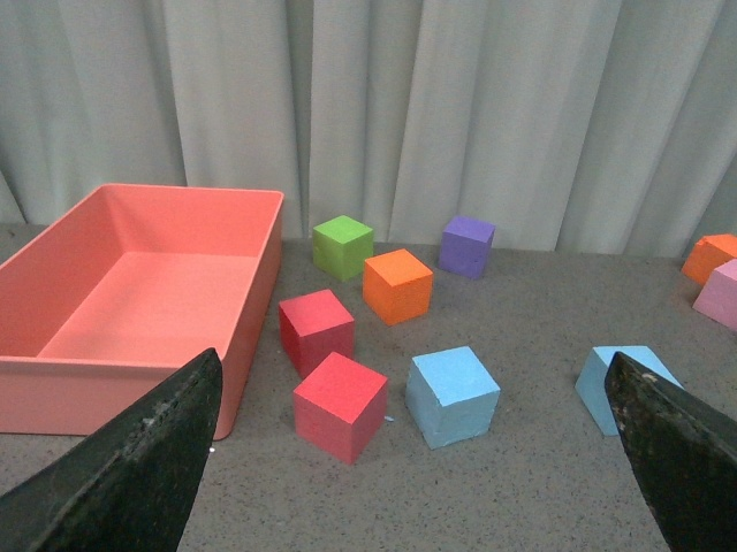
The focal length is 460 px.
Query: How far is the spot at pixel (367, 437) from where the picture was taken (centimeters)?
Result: About 40.7 centimeters
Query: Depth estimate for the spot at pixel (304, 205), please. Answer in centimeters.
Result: About 70.8 centimeters
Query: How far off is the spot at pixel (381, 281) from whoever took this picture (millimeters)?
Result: About 540 millimeters
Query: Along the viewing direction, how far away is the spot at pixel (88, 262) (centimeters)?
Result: About 56.8 centimeters
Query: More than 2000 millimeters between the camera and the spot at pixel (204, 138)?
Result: Nope
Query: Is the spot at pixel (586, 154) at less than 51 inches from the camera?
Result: Yep
